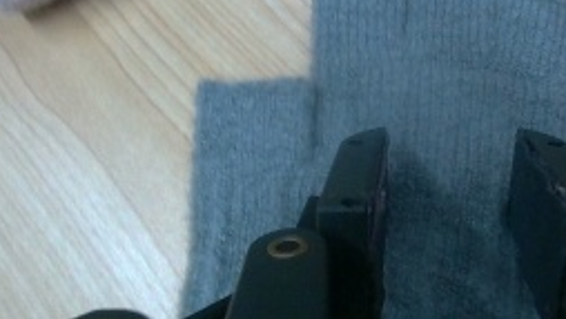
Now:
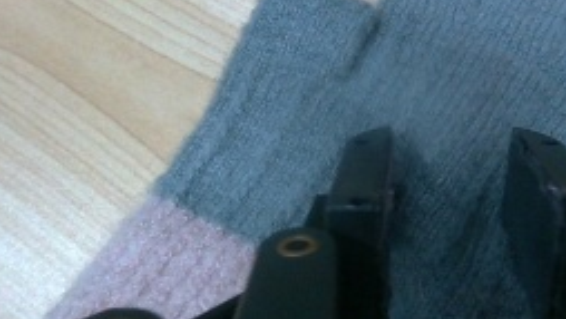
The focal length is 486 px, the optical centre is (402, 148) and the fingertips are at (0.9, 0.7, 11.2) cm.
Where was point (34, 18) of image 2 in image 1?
[89, 84]
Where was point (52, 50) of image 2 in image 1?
[98, 123]
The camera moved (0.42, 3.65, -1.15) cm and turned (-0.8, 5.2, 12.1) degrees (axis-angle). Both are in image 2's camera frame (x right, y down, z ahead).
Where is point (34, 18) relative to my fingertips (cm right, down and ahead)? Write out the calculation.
Match in image 1: (89, 84)
Lens distortion: small
Without the rotation = (89, 84) rotated by (0.8, -5.2, -12.1) degrees = (15, 149)
Parallax in y = 149 - 18 = 131 px
Pixels from centre = 149 - 148 = 1 px
Depth = (focal length * move down - pixels from centre * move ahead) / parallax = (486 * 3.65 - 1 * (-1.15)) / 131 = (1773.9 - (-1.15)) / 131 = 1775.05 / 131 = 13.5 cm
Right of the camera = (x - centre x) * depth / focal length = (34 - 402) * 13.5 / 486 = -10.2 cm
Down from the camera = (y - centre y) * depth / focal length = (18 - 148) * 13.5 / 486 = -3.6 cm
From the fingertips = (right, down, depth) - fingertips = (-10.2, -3.6, 13.5) - (0.9, 0.7, 11.2) = (-11.1, -4.3, 2.3) cm
Would closing now pinch that exact spot? no
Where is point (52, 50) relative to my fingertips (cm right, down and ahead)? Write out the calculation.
Match in image 1: (98, 123)
Lens distortion: small
Without the rotation = (98, 123) rotated by (0.8, -5.2, -12.1) degrees = (34, 188)
Parallax in y = 188 - 50 = 138 px
Pixels from centre = 188 - 148 = 40 px
Depth = (focal length * move down - pixels from centre * move ahead) / parallax = (486 * 3.65 - 40 * (-1.15)) / 138 = (1773.9 - (-46)) / 138 = 1819.9 / 138 = 13.2 cm
Right of the camera = (x - centre x) * depth / focal length = (52 - 402) * 13.2 / 486 = -9.5 cm
Down from the camera = (y - centre y) * depth / focal length = (50 - 148) * 13.2 / 486 = -2.7 cm
From the fingertips = (right, down, depth) - fingertips = (-9.5, -2.7, 13.2) - (0.9, 0.7, 11.2) = (-10.4, -3.4, 2.0) cm
Would closing now pinch that exact spot? no
